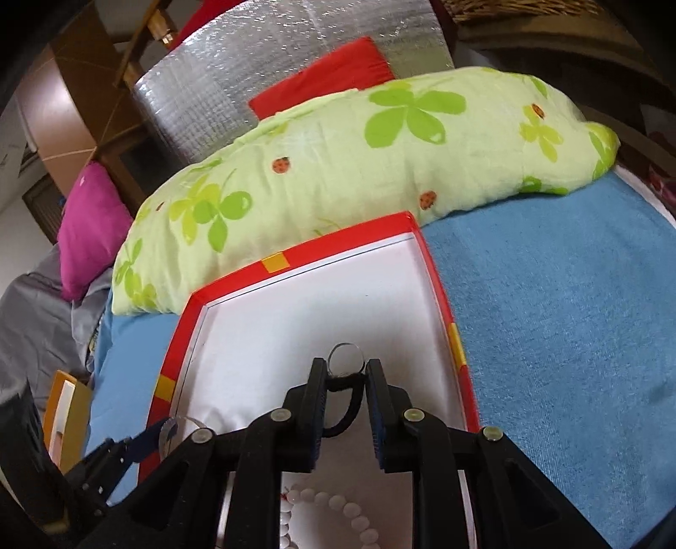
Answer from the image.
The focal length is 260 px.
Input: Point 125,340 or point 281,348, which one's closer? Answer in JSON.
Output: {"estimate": "point 281,348"}
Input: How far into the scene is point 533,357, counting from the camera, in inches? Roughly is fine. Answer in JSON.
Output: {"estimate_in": 5}
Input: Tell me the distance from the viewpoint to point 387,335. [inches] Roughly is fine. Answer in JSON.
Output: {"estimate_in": 7}
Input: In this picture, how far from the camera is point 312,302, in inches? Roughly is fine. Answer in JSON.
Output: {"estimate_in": 9}
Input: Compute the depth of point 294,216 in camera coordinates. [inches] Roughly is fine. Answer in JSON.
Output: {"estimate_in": 9}
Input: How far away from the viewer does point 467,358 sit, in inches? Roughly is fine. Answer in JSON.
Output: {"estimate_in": 6}
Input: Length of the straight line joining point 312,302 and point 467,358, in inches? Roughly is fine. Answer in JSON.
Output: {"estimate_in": 5}
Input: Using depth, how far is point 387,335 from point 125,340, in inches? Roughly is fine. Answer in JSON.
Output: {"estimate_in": 21}
